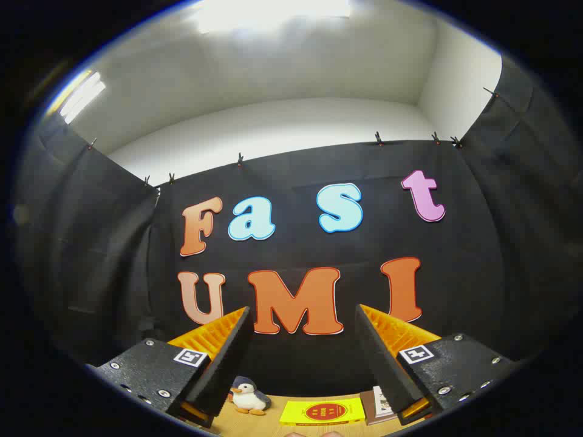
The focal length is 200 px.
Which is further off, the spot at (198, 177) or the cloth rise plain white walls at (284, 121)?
the cloth rise plain white walls at (284, 121)
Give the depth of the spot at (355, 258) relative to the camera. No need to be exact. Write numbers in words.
six hundred ninety-six millimetres
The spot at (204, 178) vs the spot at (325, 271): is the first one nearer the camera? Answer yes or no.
no
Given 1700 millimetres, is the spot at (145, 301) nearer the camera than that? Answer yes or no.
yes
